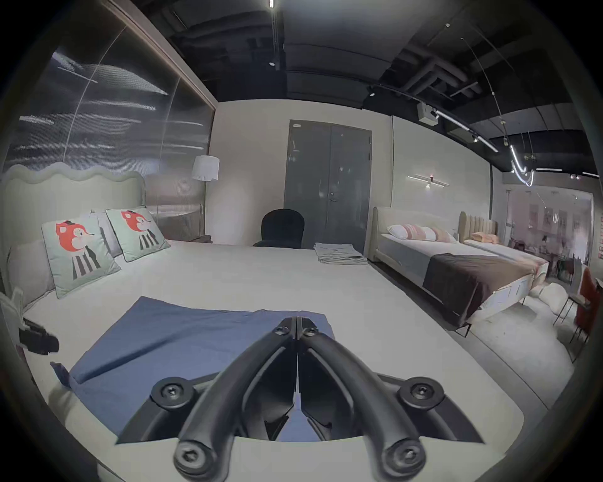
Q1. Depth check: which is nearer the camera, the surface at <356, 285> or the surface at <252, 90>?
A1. the surface at <356, 285>

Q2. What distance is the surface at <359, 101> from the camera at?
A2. 2.29 m

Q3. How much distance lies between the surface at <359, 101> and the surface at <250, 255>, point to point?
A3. 3.02 m

